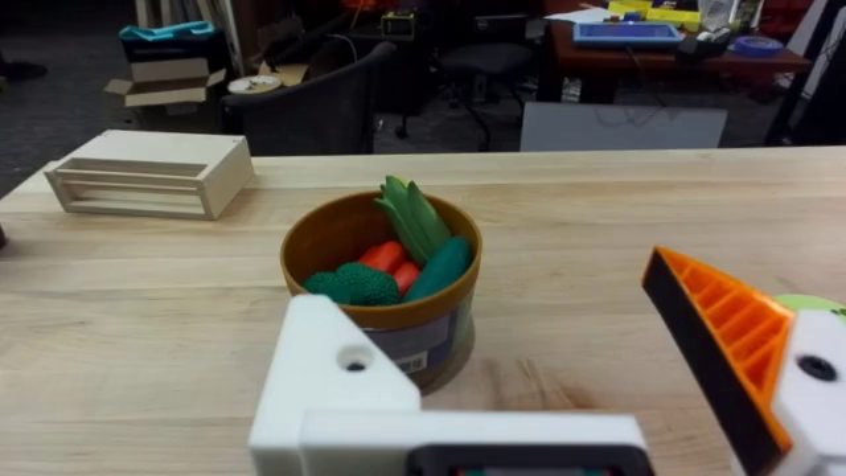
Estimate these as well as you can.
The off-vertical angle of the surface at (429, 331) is 4°.
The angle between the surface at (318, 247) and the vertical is 6°.
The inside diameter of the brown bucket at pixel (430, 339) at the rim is 0.130 m.
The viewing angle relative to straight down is 54°.
